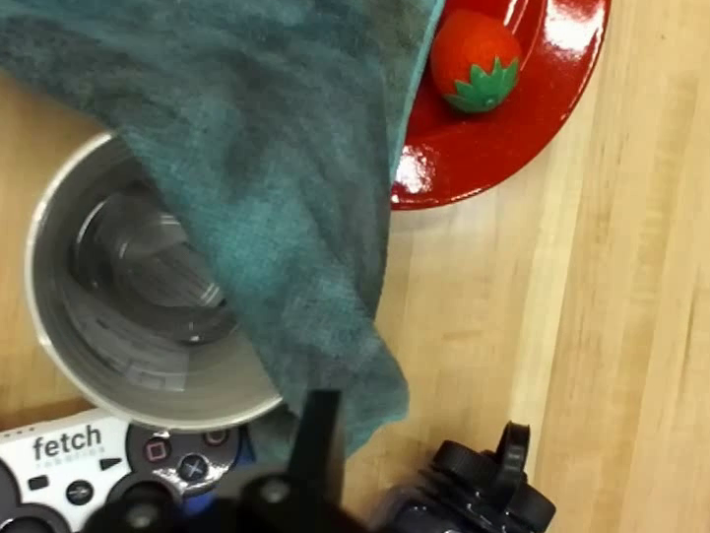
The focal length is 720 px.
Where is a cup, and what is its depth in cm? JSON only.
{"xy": [136, 326], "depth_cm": 30.0}
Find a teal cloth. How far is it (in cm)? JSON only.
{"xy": [249, 78], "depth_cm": 23.7}
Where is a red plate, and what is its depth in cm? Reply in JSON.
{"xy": [464, 152], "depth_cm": 36.9}
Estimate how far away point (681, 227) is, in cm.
46.2
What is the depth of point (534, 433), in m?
0.435
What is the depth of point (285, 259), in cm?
20.9
